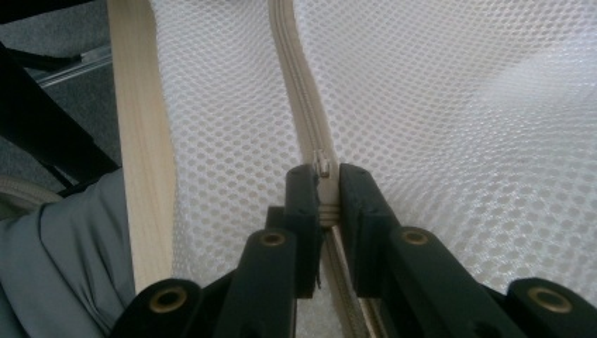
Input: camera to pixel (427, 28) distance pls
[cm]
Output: 17
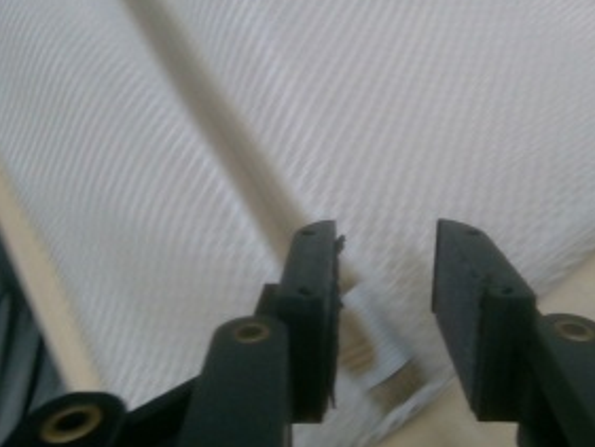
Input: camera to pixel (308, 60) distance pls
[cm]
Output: 18
